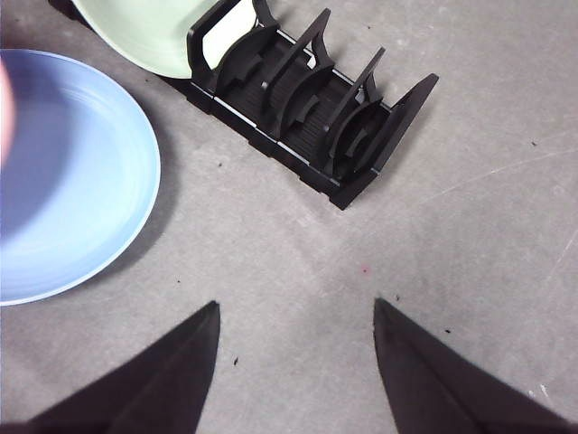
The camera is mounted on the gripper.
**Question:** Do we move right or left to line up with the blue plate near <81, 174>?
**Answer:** Hmm, left.

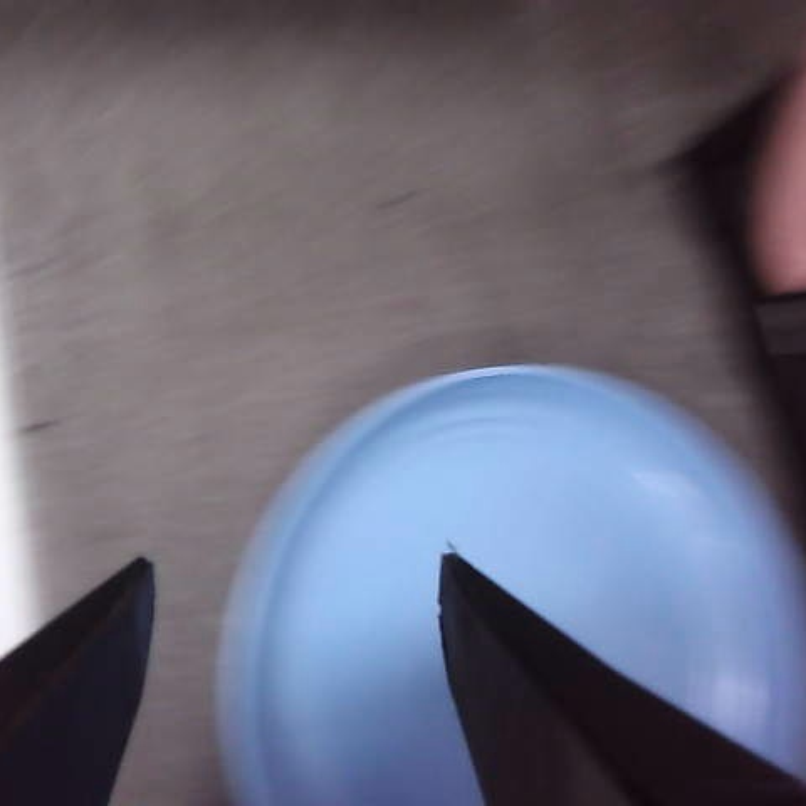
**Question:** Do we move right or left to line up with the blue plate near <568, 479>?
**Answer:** Hmm, right.

